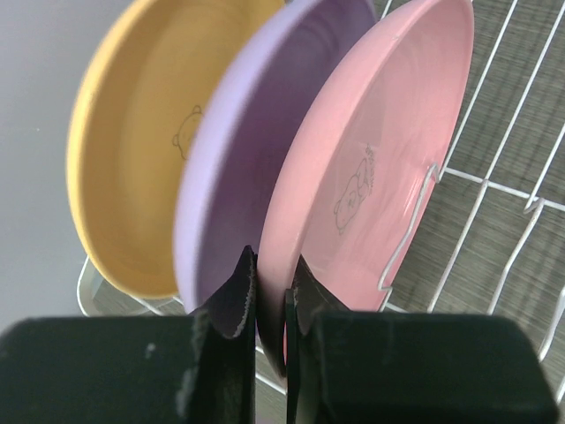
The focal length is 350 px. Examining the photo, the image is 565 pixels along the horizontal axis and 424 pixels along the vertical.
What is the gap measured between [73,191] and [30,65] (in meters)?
0.144

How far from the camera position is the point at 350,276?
0.731 ft

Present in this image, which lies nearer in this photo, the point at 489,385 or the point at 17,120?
the point at 489,385

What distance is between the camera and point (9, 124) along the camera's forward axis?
9.60 inches

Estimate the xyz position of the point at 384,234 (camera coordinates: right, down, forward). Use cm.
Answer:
(7.2, 1.5, 24.6)

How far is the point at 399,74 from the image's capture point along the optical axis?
0.550 ft

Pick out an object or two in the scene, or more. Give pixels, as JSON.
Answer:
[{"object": "white wire dish rack", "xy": [494, 185]}]

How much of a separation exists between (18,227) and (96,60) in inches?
8.29

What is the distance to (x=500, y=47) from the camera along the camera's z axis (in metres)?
0.267

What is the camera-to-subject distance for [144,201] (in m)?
0.201

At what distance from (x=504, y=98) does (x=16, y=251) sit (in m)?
0.420

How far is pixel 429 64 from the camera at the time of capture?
0.181m

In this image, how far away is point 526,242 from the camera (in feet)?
0.823

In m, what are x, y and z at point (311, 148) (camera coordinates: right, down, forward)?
(0.008, -0.019, 0.103)

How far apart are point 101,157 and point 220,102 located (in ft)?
0.232

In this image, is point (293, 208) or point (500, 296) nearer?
point (293, 208)

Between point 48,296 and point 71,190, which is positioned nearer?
point 71,190

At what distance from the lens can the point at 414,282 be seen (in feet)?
0.893
